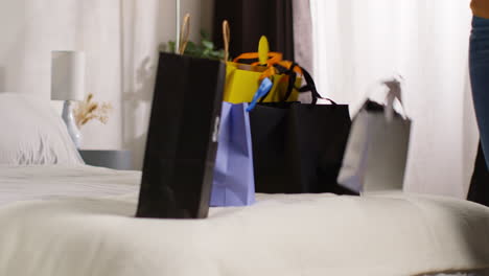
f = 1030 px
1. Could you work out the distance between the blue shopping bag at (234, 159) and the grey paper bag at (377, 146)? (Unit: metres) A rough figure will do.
0.3
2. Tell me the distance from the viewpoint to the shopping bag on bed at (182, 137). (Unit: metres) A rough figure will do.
2.1
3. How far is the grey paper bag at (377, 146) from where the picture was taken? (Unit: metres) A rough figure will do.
2.5
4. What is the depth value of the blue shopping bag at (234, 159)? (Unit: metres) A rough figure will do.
2.5
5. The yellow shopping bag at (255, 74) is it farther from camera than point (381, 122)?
Yes
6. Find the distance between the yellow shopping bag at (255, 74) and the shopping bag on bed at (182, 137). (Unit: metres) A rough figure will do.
0.9
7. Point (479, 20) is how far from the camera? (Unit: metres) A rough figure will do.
2.9
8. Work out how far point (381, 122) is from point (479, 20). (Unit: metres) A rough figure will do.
0.6
